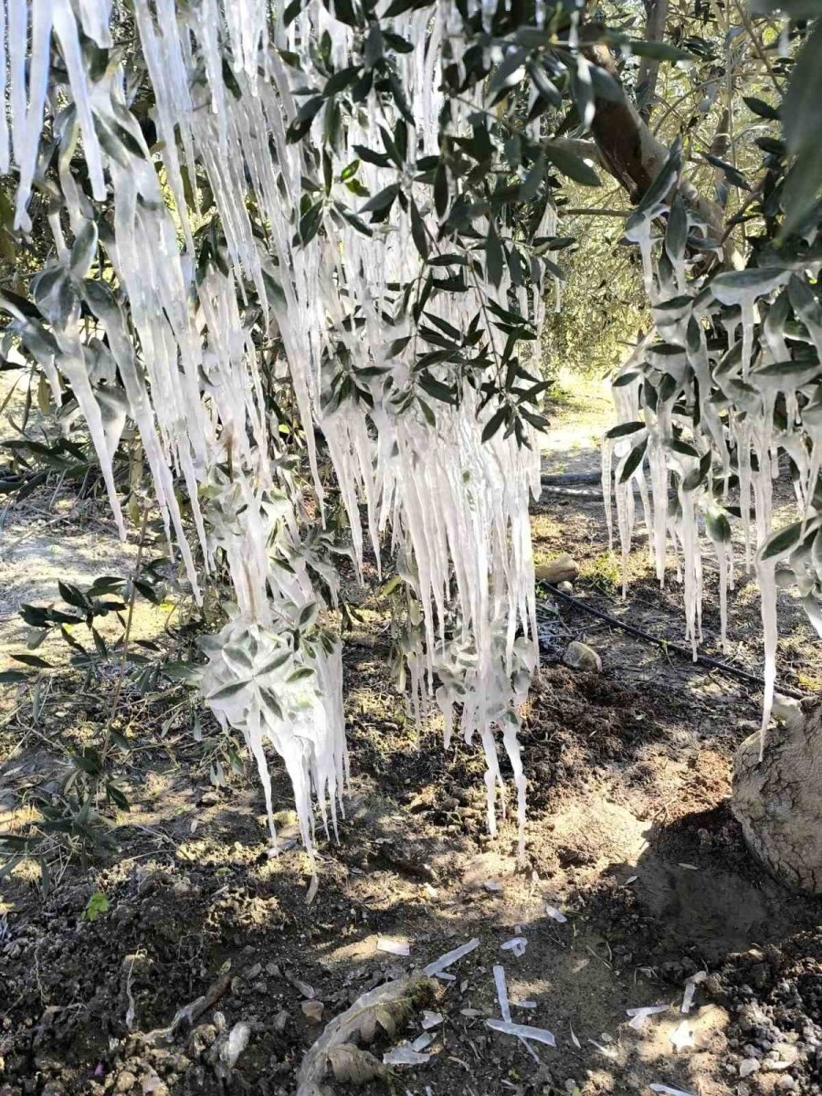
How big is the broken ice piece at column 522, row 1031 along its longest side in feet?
Around 0.3 ft
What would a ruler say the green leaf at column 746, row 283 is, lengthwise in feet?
Around 0.2 ft
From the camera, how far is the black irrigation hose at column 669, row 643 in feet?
Around 8.2 ft
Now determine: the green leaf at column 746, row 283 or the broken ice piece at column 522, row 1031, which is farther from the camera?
The broken ice piece
